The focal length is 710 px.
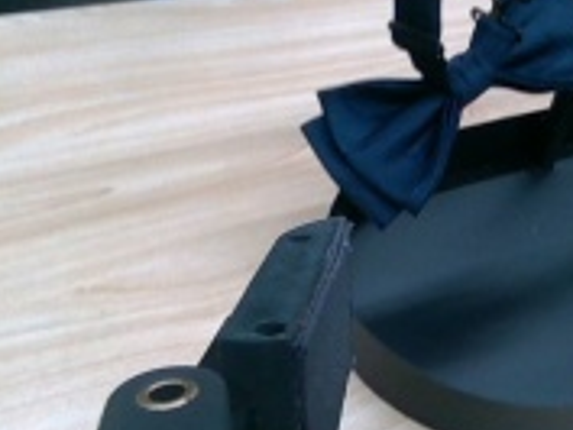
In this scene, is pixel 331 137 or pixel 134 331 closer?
pixel 331 137

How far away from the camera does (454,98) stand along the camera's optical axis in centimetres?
23.8

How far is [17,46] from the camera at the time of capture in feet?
1.423

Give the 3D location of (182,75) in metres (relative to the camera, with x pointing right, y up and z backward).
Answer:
(-0.056, 0.078, -0.418)

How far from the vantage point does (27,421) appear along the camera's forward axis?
0.259 metres

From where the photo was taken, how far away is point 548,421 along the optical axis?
22.9cm

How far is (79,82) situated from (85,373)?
0.633 feet

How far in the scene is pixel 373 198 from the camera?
9.45 inches

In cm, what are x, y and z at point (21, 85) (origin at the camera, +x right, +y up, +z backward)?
(-13.6, 6.8, -40.6)

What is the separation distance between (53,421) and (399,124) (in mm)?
157

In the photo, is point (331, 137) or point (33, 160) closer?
point (331, 137)

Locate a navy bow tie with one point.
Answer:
(451, 92)

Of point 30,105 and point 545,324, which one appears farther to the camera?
point 30,105

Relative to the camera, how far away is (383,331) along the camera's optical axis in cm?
28.1

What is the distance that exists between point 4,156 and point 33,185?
0.027 m

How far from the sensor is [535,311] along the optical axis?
287 millimetres

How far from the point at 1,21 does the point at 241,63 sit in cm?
14.3

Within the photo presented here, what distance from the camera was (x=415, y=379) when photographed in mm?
239
